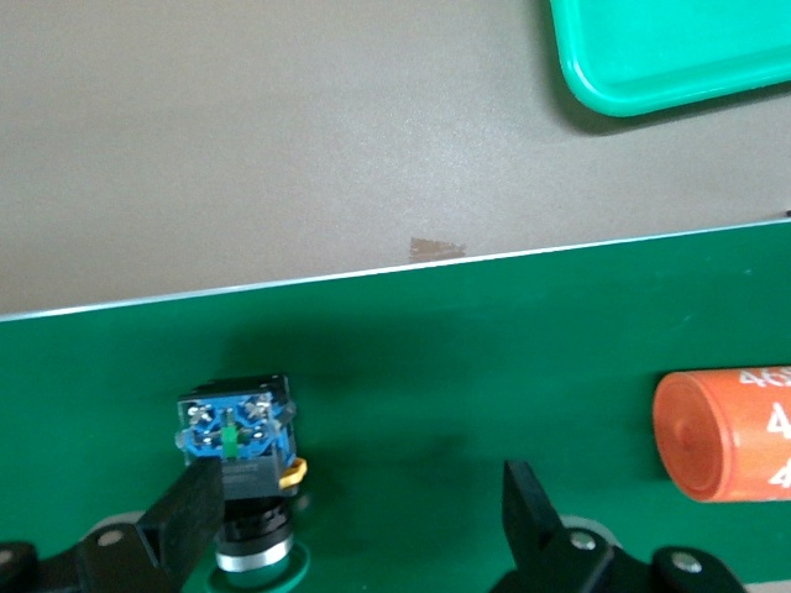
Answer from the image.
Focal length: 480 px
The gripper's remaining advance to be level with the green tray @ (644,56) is 9.8 cm.
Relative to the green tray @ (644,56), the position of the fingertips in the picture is lower.
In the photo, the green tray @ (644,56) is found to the right of the gripper.
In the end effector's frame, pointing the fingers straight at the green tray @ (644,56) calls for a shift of 13.8 cm right and 17.4 cm up.
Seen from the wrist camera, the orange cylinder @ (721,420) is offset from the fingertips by 12.2 cm right.
